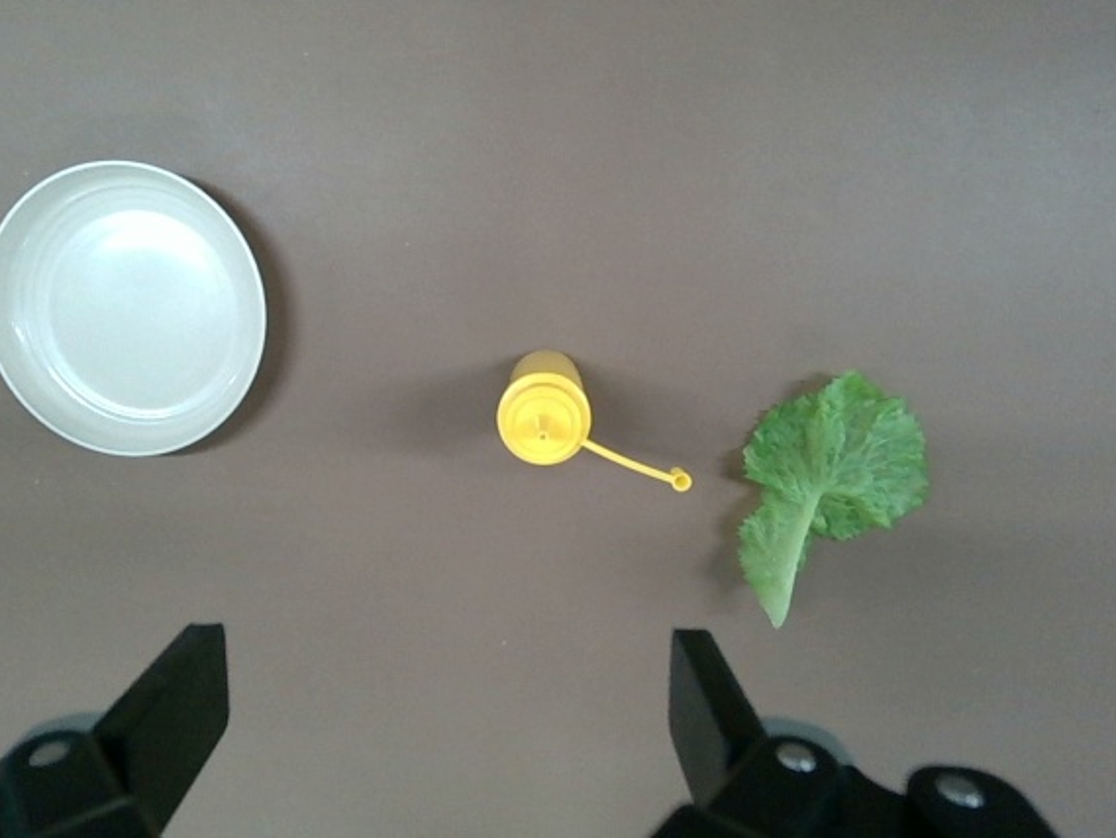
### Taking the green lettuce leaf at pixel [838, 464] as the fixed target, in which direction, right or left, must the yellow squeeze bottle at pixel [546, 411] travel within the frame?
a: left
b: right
b: right

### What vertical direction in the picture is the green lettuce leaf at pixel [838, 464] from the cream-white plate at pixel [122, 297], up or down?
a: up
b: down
b: down

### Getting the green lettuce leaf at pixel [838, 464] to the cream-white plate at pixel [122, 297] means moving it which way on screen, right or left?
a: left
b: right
a: left

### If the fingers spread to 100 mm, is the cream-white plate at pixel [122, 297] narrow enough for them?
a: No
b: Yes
a: No

